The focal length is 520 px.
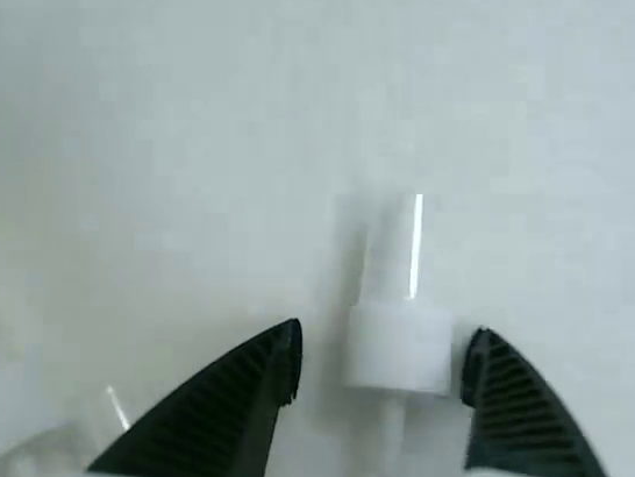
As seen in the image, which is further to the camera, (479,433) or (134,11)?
(134,11)

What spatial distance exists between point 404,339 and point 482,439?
1.40 inches

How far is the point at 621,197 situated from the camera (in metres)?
0.137

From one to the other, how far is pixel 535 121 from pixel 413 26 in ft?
0.140

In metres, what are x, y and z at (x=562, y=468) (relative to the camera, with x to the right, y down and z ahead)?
(0.038, 0.036, 0.081)

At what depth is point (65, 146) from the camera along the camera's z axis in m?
0.148

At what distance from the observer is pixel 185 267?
0.141 m

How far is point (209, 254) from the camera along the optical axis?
0.462 feet

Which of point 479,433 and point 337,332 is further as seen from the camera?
point 337,332

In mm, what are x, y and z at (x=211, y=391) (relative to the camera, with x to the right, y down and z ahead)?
(-21, 30, 101)

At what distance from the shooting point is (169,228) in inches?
5.62

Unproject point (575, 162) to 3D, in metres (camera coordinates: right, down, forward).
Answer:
(0.069, -0.020, 0.139)

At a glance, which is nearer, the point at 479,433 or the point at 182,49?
the point at 479,433

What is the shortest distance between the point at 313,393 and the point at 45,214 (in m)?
0.086

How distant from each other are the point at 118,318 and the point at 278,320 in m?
0.042

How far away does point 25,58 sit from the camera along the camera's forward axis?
15.5 cm

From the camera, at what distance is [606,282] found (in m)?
0.133

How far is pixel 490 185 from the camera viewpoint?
0.454 feet

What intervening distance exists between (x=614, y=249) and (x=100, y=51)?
0.495ft

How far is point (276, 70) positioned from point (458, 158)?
0.056 meters

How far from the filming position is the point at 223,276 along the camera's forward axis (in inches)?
5.49
